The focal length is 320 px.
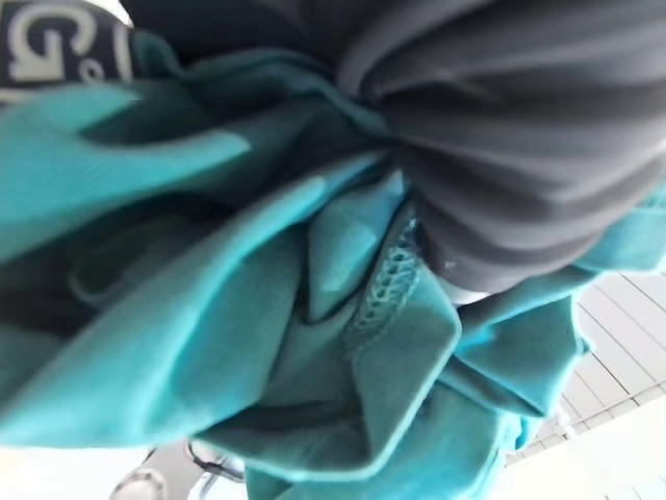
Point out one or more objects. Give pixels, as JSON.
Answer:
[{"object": "close teal cloth", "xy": [260, 344]}]

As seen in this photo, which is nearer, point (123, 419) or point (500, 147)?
point (500, 147)

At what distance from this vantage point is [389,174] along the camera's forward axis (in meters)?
0.096

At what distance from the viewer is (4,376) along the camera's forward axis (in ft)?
0.274

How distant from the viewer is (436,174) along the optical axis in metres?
0.080

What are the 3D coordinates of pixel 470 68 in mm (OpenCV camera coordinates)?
(24, -37, 60)

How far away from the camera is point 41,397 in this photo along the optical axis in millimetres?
83

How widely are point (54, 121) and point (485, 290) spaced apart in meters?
0.119

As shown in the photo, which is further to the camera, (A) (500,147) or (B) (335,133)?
(B) (335,133)

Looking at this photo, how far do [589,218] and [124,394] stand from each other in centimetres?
12.9

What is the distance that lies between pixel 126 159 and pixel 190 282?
3.5cm

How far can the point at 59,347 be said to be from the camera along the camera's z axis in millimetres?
96

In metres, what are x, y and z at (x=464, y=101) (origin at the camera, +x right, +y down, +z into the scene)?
(0.025, -0.033, 0.066)

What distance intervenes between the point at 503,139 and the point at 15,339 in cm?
13.5

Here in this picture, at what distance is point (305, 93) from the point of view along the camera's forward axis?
92mm

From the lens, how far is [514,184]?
7.2 centimetres

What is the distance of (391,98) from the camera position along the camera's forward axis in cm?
7.5
